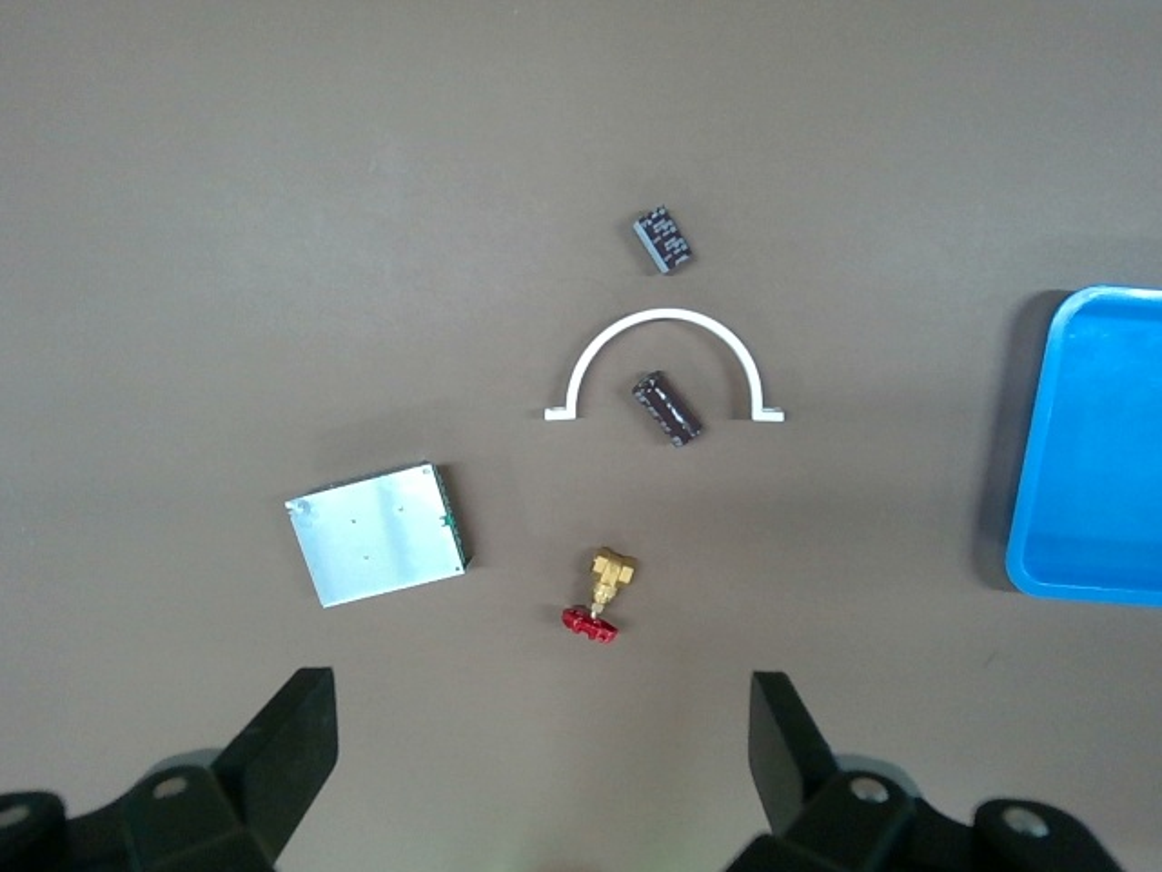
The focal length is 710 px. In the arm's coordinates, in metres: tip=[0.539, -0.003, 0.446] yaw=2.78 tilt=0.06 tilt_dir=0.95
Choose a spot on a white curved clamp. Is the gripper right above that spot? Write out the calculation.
White curved clamp: pixel (567, 413)
Going straight down, the gripper lands at: (582, 441)
Offset right in the picture ≈ -0.012 m
Offset up in the picture ≈ 0.027 m
Picture right, in the arm's axes = (cos(yaw), sin(yaw)) = (cos(2.78), sin(2.78)) = (-0.935, 0.354)
Picture up, in the arm's axes = (-sin(yaw), cos(yaw)) = (-0.354, -0.935)
Move = offset right × picture right + offset up × picture up = -0.012 × (-0.935, 0.354) + 0.027 × (-0.354, -0.935) = (0.002, -0.029) m
New position = tip + move = (0.539, -0.003) + (0.002, -0.029) = (0.541, -0.032) m
Distance to move = √(0.002² + (-0.029)²) = 0.029 m
Lined up (within 0.02 m)? 0.029 ≥ 0.02, so no
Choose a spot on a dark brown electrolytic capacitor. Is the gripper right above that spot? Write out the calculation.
Dark brown electrolytic capacitor: pixel (656, 391)
Going straight down, the gripper lands at: (582, 441)
Offset right in the picture ≈ 0.062 m
Offset up in the picture ≈ 0.044 m
Picture right, in the arm's axes = (cos(yaw), sin(yaw)) = (cos(2.78), sin(2.78)) = (-0.935, 0.354)
Picture up, in the arm's axes = (-sin(yaw), cos(yaw)) = (-0.354, -0.935)
Move = offset right × picture right + offset up × picture up = 0.062 × (-0.935, 0.354) + 0.044 × (-0.354, -0.935) = (-0.074, -0.019) m
New position = tip + move = (0.539, -0.003) + (-0.074, -0.019) = (0.465, -0.022) m
Distance to move = √((-0.074)² + (-0.019)²) = 0.076 m
Lined up (within 0.02 m)? 0.076 ≥ 0.02, so no
